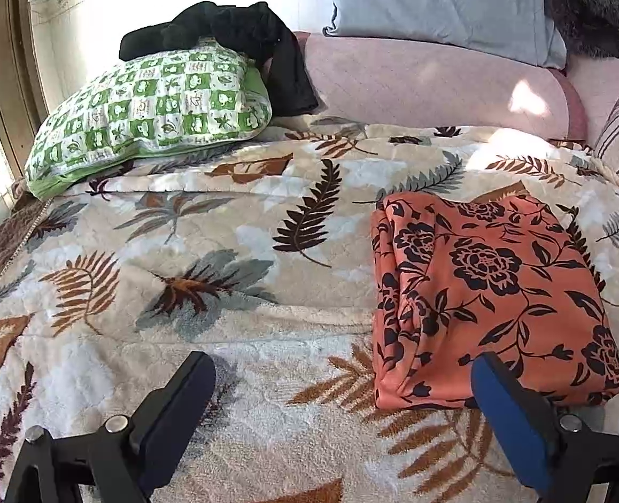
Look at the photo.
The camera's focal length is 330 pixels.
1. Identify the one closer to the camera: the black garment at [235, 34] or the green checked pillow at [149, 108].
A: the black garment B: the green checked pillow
B
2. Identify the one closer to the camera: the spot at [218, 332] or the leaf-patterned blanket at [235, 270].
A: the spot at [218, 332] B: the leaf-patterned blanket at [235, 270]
A
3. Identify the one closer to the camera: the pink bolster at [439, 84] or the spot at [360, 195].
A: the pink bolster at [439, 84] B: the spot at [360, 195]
B
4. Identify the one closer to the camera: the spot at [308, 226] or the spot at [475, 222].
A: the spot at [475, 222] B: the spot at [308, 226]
A
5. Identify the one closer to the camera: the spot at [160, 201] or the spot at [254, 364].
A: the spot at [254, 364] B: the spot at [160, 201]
A
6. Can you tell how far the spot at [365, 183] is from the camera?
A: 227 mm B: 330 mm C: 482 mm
C
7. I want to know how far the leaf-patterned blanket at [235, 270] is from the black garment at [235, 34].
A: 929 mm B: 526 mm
B
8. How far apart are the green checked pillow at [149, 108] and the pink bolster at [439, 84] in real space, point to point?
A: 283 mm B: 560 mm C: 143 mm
B
